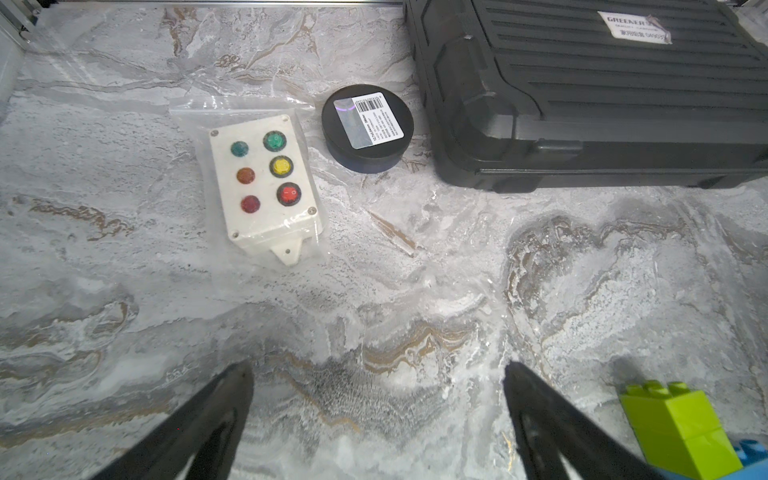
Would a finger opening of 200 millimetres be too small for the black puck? no
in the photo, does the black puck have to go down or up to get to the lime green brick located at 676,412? down
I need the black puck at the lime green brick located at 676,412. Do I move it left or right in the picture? right
